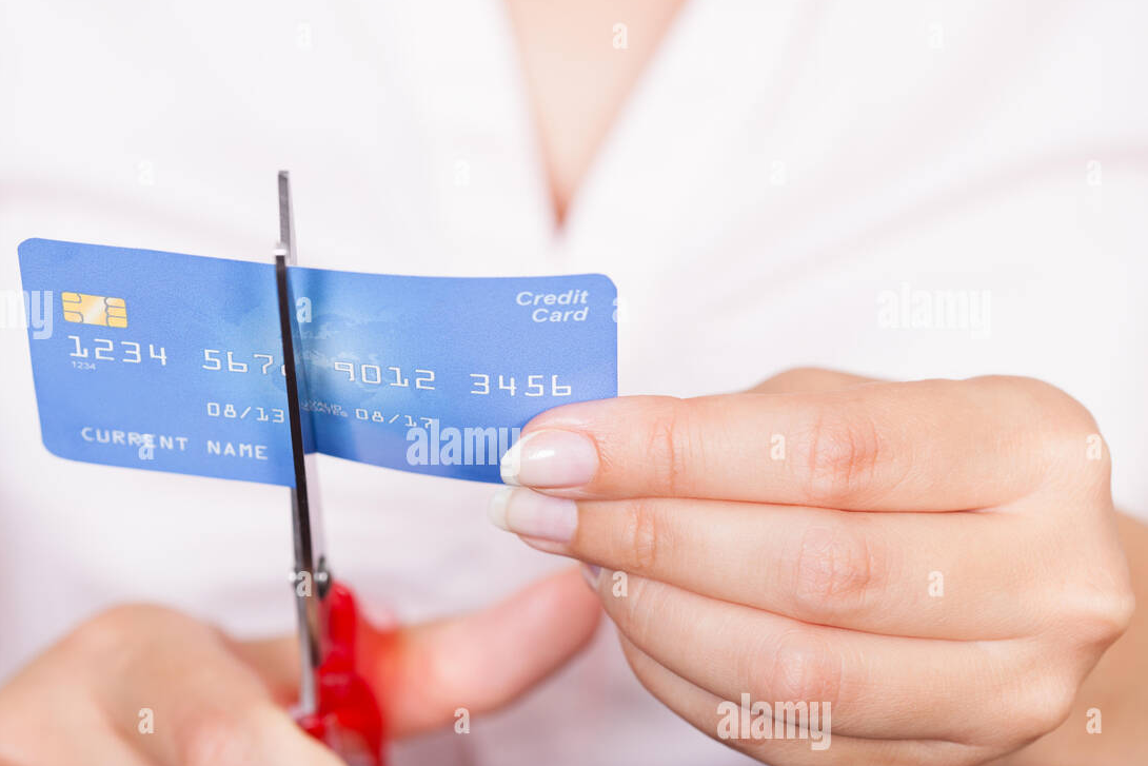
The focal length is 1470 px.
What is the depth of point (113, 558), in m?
0.314
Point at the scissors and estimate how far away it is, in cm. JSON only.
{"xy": [311, 575], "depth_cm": 22.2}
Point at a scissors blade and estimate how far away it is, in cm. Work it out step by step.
Position in the image: (302, 468)
Edge pixels: (281, 172), (314, 710)
Size in the image = sqrt((314 - 281)^2 + (710 - 172)^2) = 539 px
Actual size: about 7.9 cm
Distance from the camera = focal length * actual size / size in the image = 1470 * 7.9 / 539 = 21.5 cm
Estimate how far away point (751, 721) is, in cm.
22.1
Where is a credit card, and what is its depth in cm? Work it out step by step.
Position in the image: (359, 354)
Edge pixels: (31, 354), (614, 367)
Size in the image = sqrt((614 - 31)^2 + (367 - 354)^2) = 583 px
Actual size: about 8.2 cm
Distance from the camera = focal length * actual size / size in the image = 1470 * 8.2 / 583 = 20.7 cm
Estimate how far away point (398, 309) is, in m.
0.198
